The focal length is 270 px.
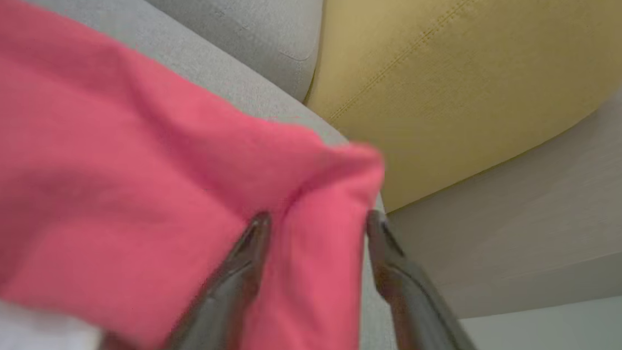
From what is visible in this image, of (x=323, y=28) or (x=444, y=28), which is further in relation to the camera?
(x=323, y=28)

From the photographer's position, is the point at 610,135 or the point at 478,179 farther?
the point at 478,179

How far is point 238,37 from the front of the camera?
37.1 cm

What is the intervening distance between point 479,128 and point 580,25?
150 millimetres

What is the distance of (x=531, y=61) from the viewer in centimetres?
32.0

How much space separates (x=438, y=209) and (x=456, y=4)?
34.6 cm

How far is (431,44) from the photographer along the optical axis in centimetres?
33.0

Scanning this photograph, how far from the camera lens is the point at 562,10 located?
285mm

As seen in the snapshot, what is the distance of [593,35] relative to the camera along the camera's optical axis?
0.304 meters

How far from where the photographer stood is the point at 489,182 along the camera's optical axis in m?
0.473

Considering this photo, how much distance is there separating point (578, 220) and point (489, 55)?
0.263 metres

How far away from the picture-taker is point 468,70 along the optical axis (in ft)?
1.092

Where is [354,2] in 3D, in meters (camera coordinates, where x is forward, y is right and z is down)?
(0.484, 0.075, -0.293)

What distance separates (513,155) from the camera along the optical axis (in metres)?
0.440

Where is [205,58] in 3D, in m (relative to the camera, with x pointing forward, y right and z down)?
(0.276, -0.103, -0.113)

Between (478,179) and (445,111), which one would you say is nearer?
(445,111)

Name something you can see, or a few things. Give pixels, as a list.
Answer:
- garment (96, 169)

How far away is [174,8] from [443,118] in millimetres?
367
